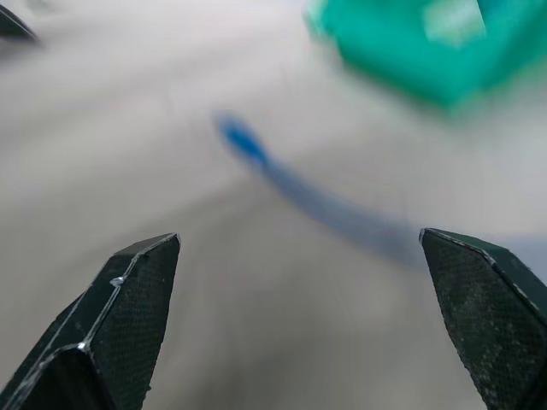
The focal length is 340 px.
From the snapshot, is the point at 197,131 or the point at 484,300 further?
the point at 197,131

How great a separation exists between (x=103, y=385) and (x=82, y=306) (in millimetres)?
15

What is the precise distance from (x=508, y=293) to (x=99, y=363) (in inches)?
2.97

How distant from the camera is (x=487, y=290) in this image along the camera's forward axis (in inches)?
2.73

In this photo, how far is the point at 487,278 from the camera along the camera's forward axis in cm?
6.9

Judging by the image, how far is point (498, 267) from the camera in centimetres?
6.6

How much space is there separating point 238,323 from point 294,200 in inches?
2.87

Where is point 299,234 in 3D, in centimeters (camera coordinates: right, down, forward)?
(1.2, 1.0, 13.4)

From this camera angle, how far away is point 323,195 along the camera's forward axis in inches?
5.98

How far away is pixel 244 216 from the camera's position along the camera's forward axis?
144 millimetres

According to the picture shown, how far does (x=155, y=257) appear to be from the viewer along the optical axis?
0.083 meters

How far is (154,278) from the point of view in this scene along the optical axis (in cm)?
8.2

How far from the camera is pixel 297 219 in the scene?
14.1cm

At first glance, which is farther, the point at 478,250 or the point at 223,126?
the point at 223,126

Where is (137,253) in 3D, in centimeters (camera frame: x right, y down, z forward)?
(-2.9, 1.0, 7.6)

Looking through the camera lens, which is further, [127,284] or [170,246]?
[170,246]

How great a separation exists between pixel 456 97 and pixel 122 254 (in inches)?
7.00

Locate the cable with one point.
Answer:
(316, 200)
